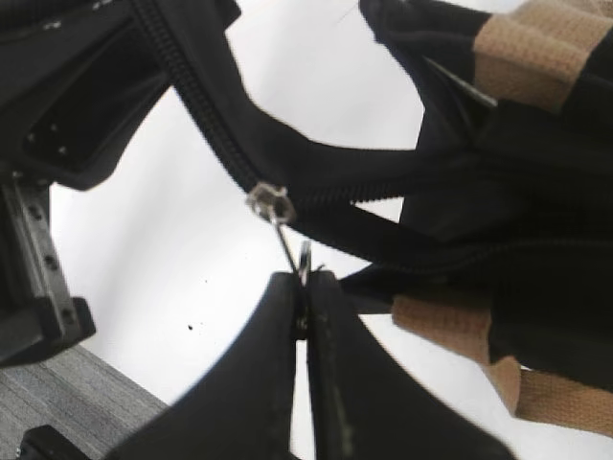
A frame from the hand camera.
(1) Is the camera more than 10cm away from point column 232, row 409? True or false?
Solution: false
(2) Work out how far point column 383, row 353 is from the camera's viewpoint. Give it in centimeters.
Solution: 8.2cm.
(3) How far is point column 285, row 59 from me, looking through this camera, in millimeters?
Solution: 354mm from the camera.
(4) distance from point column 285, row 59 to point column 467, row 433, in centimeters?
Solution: Straight line: 33.0cm.
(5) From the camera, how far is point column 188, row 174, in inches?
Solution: Estimated at 15.6in.
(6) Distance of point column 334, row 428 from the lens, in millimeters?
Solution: 61mm from the camera.
